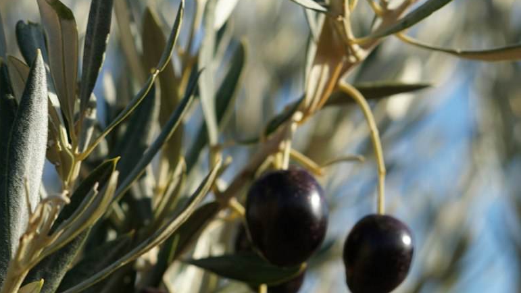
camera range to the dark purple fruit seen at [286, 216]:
0.324 m
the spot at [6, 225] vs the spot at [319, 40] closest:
the spot at [6, 225]
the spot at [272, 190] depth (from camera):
0.328 m
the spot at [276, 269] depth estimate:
0.324 m
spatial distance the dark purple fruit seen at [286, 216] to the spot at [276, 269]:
0.011 m
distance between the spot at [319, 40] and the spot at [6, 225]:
0.097 m
